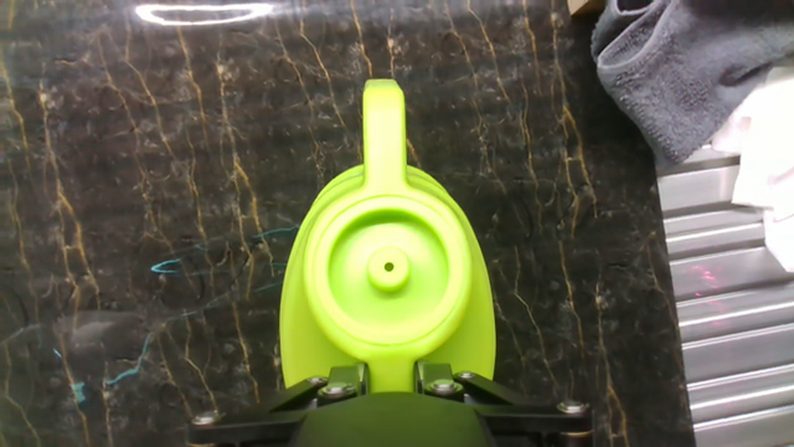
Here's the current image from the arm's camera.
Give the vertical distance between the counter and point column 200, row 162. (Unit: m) 0.000 metres
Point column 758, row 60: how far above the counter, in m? 0.043 metres
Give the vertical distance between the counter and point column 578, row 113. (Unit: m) 0.000 metres
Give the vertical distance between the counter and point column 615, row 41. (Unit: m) 0.060 metres
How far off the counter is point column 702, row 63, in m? 0.042 metres
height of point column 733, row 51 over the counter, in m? 0.044 metres
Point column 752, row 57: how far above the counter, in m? 0.044 metres
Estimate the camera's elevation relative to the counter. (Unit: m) 0.495 metres
